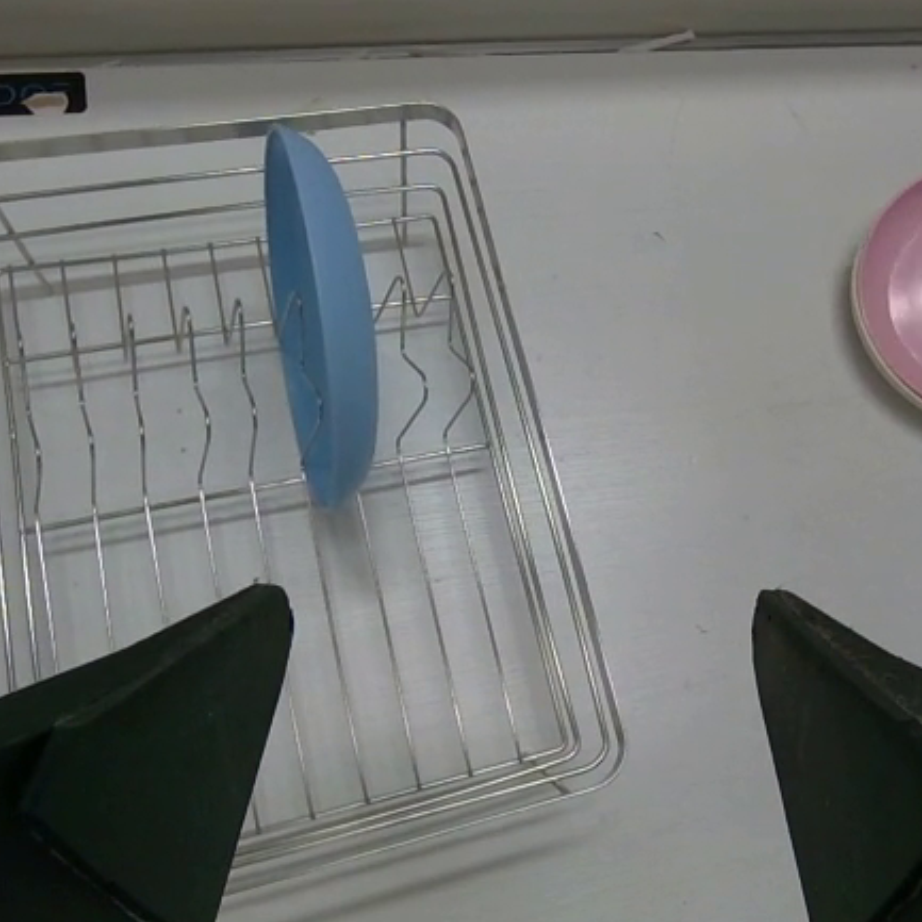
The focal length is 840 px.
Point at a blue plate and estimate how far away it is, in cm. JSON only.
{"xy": [318, 271], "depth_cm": 35.0}
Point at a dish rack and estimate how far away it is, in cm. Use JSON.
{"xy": [96, 452], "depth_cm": 51.6}
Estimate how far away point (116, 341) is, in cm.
53.7
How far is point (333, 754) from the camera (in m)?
0.491
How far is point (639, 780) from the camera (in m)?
0.516
